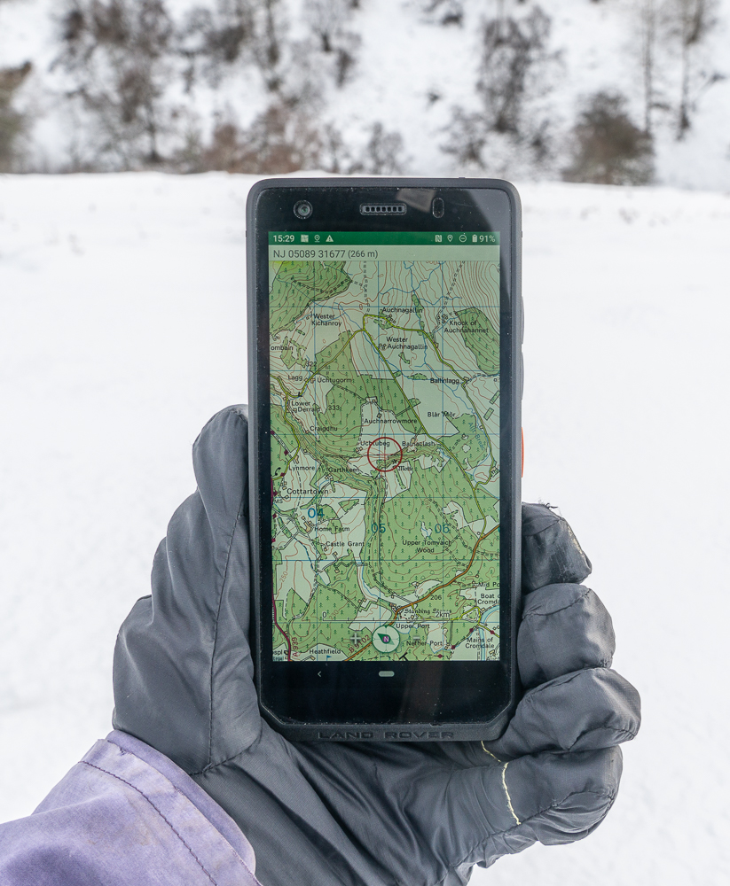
[INFO] viewer distance to the phone (millimetres): 235
[INFO] viewer distance to the surface at (300, 675) (millimetres): 235
[INFO] the surface at (264, 510) depth from viewpoint (millimetres): 235
